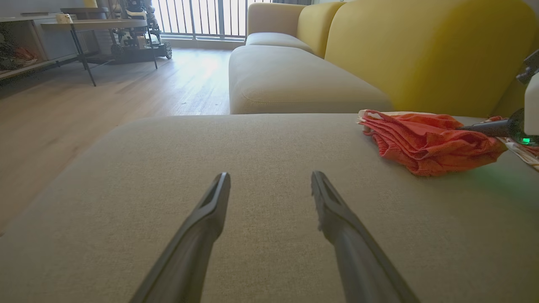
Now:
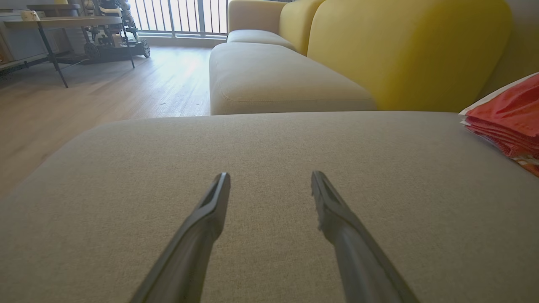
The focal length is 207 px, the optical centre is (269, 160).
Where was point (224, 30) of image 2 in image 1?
[242, 33]
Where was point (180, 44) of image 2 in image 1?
[200, 46]
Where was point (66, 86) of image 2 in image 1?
[94, 85]
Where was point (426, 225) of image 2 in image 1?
[435, 219]
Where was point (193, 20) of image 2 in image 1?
[213, 23]
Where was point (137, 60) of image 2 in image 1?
[160, 61]
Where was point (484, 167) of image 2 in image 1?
[498, 169]
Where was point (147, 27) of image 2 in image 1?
[169, 30]
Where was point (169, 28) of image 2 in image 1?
[190, 31]
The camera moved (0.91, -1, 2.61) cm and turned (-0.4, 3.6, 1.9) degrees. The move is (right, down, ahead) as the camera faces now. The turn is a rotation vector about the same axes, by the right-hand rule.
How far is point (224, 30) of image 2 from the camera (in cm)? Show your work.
Same point in image 1: (242, 33)
Lens distortion: small
Without the rotation = (242, 33) rotated by (0.4, -3.6, -1.9) degrees = (224, 31)
Shift in y = 31 - 30 = 1 px, too small to triangulate
Estimated depth ≈ 354.2 cm
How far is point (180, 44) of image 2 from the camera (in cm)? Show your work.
Same point in image 1: (200, 46)
Lens distortion: small
Without the rotation = (200, 46) rotated by (0.4, -3.6, -1.9) degrees = (181, 44)
Shift in x = 181 - 180 = 1 px, too small to triangulate
Estimated depth ≈ 340.6 cm
